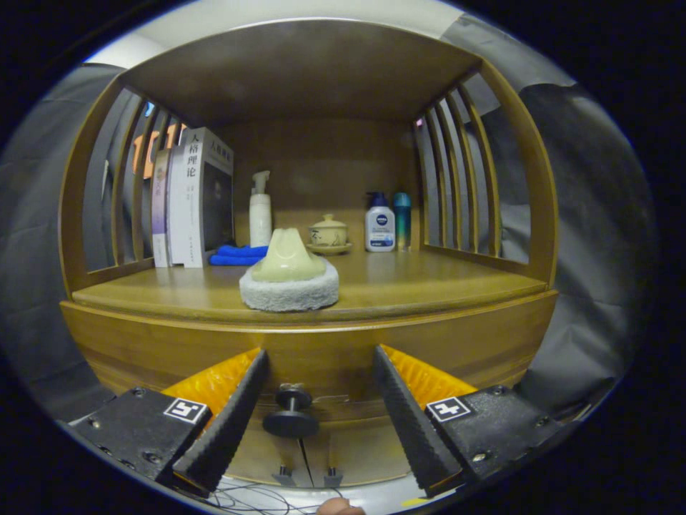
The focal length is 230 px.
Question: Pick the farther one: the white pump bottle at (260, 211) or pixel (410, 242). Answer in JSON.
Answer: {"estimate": "pixel (410, 242)"}

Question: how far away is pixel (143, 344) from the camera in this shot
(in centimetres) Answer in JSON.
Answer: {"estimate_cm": 11.3}

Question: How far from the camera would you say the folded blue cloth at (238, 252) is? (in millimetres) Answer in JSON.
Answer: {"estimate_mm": 323}

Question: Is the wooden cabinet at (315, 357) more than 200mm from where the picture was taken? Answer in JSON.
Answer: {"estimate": false}

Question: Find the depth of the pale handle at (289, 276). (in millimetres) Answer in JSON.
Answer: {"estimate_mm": 141}

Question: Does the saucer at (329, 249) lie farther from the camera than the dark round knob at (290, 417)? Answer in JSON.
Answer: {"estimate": true}

